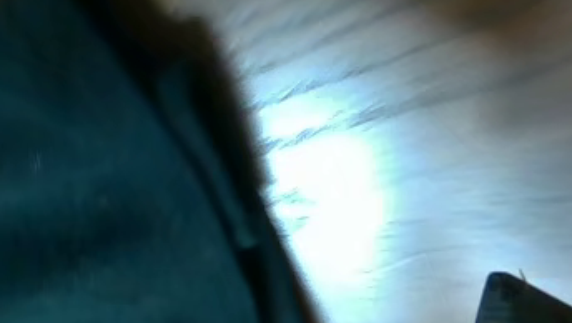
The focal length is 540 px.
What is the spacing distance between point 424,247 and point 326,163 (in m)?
0.033

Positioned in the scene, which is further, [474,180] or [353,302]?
[353,302]

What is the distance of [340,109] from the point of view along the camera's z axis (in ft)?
0.417

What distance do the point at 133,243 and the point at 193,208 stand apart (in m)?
0.024

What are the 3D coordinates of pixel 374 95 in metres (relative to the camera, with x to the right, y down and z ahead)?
(0.020, -0.015, 0.125)

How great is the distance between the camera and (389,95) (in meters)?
0.124

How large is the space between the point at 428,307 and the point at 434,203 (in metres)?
0.032

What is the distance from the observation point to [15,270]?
0.166m

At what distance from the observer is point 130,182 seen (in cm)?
14.5

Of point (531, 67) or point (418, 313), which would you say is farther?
point (418, 313)

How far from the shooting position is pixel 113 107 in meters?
0.134

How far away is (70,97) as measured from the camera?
134 mm

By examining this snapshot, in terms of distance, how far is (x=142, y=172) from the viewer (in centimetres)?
14.3

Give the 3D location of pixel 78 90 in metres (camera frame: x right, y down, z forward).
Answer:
(-0.053, -0.018, 0.133)

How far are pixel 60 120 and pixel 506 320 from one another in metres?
0.110

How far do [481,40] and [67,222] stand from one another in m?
0.120

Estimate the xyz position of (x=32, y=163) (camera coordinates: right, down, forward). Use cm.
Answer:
(-7.2, 0.1, 14.5)

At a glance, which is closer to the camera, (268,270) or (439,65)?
(439,65)

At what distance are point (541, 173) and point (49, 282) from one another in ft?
0.463

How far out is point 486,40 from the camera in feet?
0.380

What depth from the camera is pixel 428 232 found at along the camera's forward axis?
0.140 m
